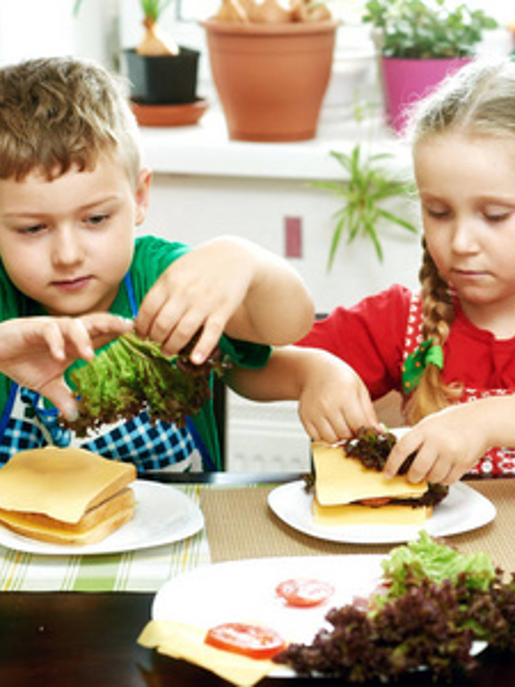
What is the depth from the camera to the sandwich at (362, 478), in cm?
145.5
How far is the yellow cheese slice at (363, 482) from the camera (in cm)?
145.1
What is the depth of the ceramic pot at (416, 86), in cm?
274.0
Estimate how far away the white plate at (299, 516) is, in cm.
147.2
